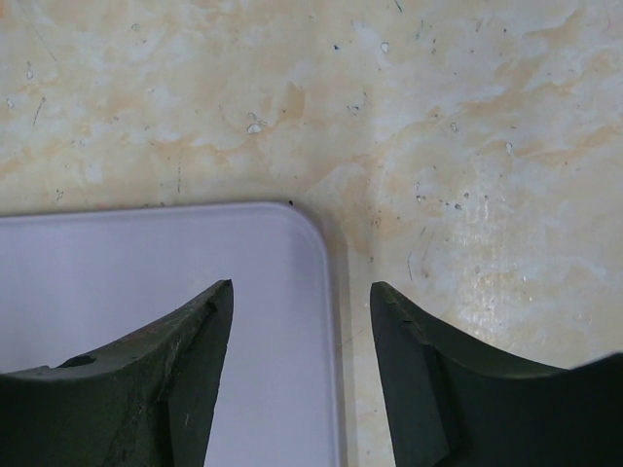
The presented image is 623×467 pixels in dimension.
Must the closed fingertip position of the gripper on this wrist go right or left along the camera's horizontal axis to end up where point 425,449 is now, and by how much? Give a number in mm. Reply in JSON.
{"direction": "right", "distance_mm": 29}

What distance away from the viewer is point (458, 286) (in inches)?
8.20

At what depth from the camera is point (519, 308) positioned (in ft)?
0.668

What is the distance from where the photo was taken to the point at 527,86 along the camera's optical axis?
7.58 inches

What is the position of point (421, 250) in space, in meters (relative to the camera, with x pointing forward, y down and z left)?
(0.210, 0.008, -0.060)

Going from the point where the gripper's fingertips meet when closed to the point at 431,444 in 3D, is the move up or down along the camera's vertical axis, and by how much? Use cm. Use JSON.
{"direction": "down", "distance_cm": 2.4}

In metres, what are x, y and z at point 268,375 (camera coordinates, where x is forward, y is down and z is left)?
(0.232, 0.084, 0.026)

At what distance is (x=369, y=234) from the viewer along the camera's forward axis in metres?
0.214

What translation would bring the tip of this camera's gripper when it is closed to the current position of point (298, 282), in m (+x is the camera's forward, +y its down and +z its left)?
(0.073, 0.007, 0.004)

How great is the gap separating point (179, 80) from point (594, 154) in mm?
229

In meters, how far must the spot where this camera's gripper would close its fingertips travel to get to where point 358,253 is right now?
0.074

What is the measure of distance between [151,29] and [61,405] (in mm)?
237

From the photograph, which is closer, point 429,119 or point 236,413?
point 429,119

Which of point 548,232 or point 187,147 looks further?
point 187,147

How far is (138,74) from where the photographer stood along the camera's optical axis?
22.8 centimetres

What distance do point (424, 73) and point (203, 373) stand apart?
180 mm

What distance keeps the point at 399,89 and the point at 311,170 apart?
6.4 centimetres

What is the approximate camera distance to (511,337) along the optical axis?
0.675 feet

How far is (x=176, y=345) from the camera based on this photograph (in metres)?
0.086

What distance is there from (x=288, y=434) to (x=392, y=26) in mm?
242

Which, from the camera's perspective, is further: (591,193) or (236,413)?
(236,413)

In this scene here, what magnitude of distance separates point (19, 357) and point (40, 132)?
15.5cm

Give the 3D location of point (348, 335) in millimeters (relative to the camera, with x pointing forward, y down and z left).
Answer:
(222, 57, -21)

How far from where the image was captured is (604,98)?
18.7cm

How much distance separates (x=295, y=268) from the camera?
22.1 centimetres
